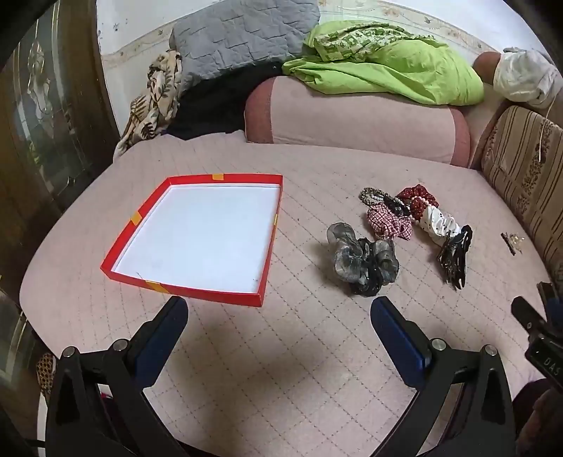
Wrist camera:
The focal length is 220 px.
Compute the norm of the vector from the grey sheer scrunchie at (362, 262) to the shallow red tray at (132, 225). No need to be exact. 377 mm
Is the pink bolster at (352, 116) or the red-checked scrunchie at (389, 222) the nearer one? The red-checked scrunchie
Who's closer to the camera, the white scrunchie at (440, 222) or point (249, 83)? The white scrunchie at (440, 222)
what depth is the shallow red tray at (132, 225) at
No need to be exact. 326 mm
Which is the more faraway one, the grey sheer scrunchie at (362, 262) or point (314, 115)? Point (314, 115)
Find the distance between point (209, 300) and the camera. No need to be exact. 246 mm
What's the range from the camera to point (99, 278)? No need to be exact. 265 mm
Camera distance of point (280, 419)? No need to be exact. 149 mm
